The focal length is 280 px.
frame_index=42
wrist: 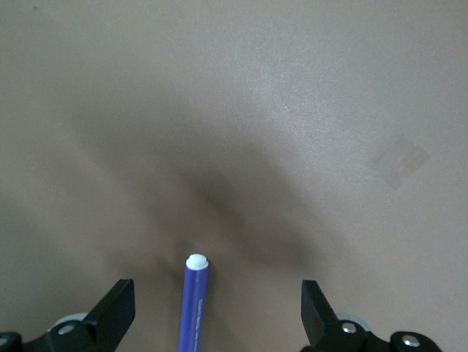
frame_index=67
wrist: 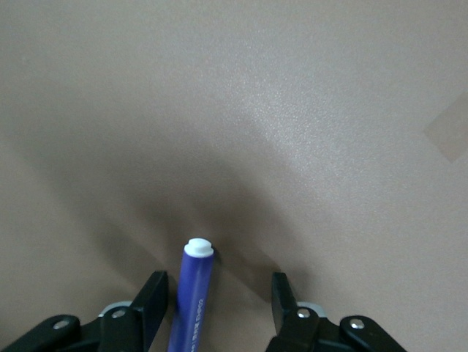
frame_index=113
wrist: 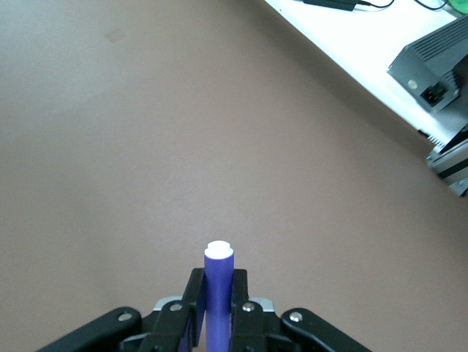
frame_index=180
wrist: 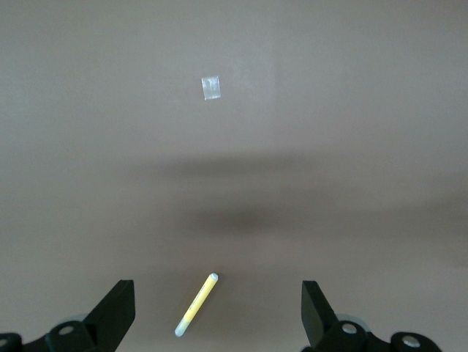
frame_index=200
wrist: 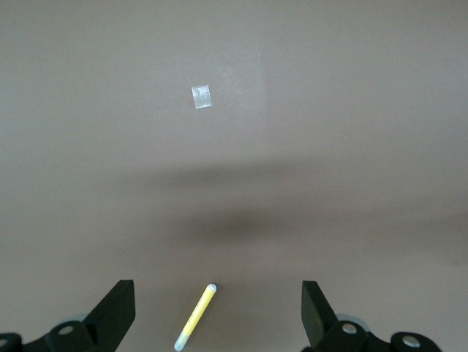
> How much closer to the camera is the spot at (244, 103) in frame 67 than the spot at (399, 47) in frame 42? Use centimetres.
2.2 cm
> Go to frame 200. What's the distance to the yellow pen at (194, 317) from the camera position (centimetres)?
roughly 46.1 cm
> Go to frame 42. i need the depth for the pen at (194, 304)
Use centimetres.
roughly 19.1 cm
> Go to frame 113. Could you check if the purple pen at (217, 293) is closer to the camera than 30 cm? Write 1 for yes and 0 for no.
1
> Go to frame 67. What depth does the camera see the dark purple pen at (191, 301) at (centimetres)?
roughly 13.9 cm
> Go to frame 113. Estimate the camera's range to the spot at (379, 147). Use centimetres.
roughly 43.6 cm
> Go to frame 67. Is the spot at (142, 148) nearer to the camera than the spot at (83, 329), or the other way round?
the spot at (83, 329)
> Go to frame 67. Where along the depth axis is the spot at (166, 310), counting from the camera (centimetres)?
roughly 15.4 cm
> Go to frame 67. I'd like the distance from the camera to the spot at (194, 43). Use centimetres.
roughly 13.9 cm
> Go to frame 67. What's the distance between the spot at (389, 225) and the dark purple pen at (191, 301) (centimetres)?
roughly 10.8 cm
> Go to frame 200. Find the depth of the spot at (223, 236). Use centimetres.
roughly 44.8 cm
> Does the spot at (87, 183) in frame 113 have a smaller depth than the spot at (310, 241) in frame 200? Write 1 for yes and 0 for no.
1
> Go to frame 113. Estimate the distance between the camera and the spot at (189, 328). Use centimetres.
roughly 11.7 cm
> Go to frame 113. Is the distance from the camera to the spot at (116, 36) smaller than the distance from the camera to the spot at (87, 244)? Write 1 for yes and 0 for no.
0
